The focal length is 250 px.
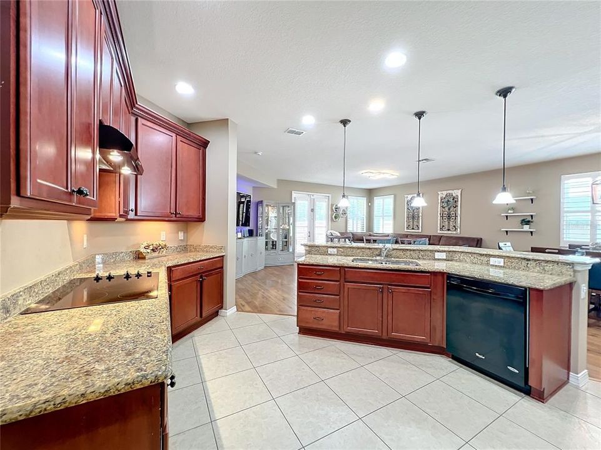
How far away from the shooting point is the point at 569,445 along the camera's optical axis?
4.99ft

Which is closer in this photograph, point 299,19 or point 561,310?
point 299,19

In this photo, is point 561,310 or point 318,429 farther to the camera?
point 561,310

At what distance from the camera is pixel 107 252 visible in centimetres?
261

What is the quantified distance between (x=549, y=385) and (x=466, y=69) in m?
2.71

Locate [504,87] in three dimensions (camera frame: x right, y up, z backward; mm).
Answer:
(2070, 1400, -2545)

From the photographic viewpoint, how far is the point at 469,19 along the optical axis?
1.72 metres

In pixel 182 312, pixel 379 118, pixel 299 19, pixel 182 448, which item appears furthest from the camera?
pixel 379 118

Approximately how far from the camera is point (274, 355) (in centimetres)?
252

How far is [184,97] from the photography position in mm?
2885

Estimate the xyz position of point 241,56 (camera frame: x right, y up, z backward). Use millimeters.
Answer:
(-499, 1432, -2129)

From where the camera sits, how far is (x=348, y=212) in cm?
973

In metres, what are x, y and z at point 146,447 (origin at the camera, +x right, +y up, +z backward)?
(-0.49, -0.71, -0.80)

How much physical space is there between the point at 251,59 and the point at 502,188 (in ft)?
10.1

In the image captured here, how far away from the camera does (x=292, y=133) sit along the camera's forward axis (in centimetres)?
401

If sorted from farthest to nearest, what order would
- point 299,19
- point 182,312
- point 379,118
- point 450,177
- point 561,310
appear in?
point 450,177
point 379,118
point 182,312
point 561,310
point 299,19

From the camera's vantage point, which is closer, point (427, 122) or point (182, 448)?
point (182, 448)

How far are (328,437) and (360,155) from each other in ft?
15.5

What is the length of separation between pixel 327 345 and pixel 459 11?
10.0 ft

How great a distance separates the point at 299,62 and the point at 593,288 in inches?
186

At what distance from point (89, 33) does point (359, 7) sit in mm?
1534

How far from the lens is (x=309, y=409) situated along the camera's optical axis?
180 centimetres

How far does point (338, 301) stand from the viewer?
284 centimetres
